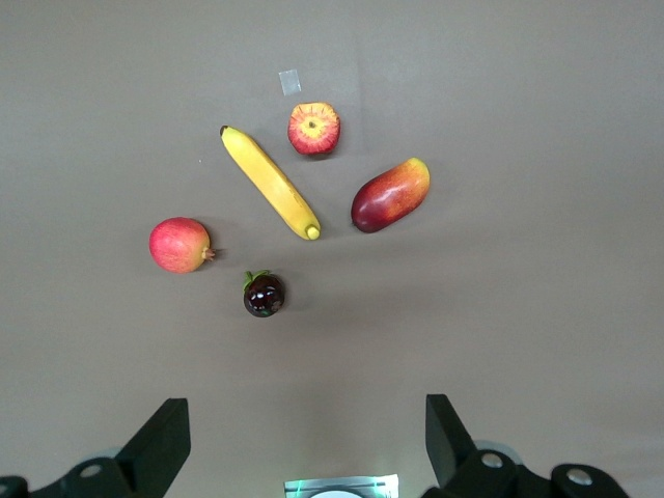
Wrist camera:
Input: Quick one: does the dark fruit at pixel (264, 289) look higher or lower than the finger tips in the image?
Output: Higher.
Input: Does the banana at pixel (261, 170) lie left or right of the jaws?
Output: Left.
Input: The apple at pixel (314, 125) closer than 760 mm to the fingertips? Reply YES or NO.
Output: YES.
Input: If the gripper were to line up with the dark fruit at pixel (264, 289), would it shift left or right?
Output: Left.
